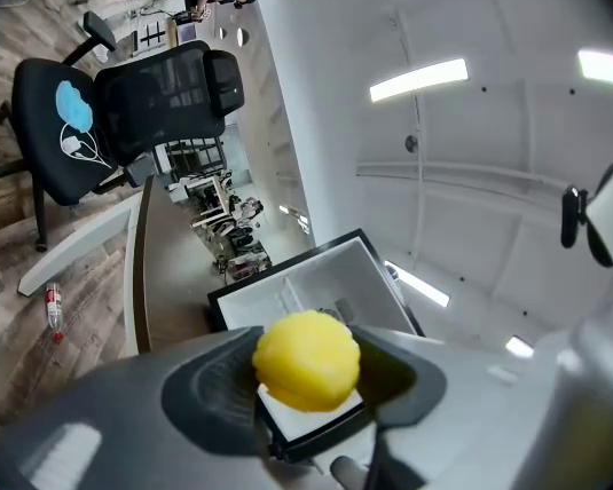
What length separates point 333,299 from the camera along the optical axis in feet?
2.10

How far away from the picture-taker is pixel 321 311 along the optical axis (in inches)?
24.21

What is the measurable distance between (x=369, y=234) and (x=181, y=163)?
12.737 ft

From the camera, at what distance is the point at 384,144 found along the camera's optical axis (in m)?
2.61

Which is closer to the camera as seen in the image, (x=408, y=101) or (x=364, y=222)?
(x=408, y=101)

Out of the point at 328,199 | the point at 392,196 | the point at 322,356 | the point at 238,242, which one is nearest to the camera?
the point at 322,356

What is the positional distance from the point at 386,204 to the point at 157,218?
3.41 metres

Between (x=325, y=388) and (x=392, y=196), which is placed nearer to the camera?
(x=325, y=388)

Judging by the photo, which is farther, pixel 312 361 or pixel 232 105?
pixel 232 105

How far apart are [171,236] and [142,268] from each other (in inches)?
6.95

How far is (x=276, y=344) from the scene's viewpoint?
0.07 meters

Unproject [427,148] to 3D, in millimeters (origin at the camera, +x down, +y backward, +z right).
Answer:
(-1406, -2038, 1778)

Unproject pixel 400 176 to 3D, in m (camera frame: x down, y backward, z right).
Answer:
(-1.134, -2.585, 1.570)

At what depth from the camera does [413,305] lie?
3182 mm

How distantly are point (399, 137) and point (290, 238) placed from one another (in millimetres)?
3599

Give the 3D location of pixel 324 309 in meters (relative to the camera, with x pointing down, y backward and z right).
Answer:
(0.241, -0.620, 0.069)

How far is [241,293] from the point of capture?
1.358ft

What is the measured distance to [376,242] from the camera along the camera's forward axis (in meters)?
3.70

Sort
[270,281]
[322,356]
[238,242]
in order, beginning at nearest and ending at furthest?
1. [322,356]
2. [270,281]
3. [238,242]

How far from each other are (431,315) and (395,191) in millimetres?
2456

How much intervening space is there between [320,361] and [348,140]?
3707 millimetres

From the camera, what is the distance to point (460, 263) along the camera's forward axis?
7.238 ft

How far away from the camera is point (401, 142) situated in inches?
91.08
